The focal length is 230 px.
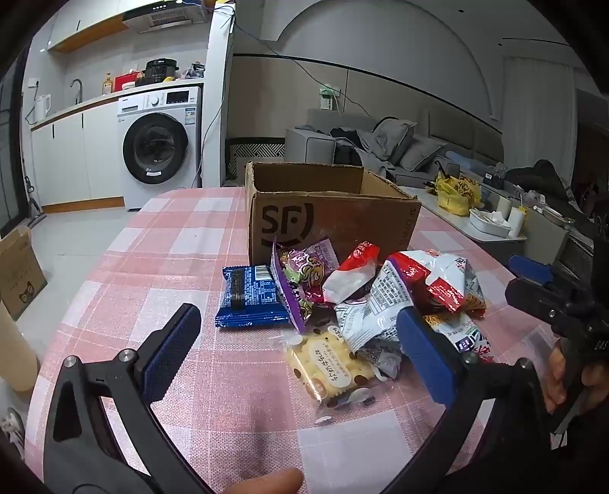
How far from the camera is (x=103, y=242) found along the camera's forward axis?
55.99 inches

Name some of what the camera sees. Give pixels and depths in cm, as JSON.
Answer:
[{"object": "purple packet", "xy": [305, 283], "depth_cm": 29.2}, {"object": "open box", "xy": [331, 220], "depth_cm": 33.9}, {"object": "pink checked tablecloth", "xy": [183, 243], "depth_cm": 43.5}, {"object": "blue packet", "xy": [249, 298], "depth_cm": 28.3}]

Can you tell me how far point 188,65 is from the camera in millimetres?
1698

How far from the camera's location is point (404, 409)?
0.175 meters

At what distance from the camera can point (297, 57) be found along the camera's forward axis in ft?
6.735

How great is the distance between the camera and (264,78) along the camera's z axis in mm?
2126

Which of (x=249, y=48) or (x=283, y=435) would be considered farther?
(x=249, y=48)

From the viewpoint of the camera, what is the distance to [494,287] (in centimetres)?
37.1

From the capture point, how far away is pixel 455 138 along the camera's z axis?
111.92 inches

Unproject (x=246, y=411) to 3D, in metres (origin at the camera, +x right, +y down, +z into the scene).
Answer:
(-0.051, 0.166, 0.177)

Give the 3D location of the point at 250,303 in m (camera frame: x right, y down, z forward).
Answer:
(-0.060, 0.080, 0.279)

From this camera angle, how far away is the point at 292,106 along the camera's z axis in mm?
2359

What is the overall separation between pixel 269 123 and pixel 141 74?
1.598 m

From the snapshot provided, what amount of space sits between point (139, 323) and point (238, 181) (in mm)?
2610

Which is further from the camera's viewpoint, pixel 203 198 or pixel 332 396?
pixel 203 198

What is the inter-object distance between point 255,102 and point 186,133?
3.007 feet

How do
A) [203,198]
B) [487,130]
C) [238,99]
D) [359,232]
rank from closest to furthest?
[359,232] < [203,198] < [238,99] < [487,130]

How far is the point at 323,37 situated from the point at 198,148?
1918 millimetres
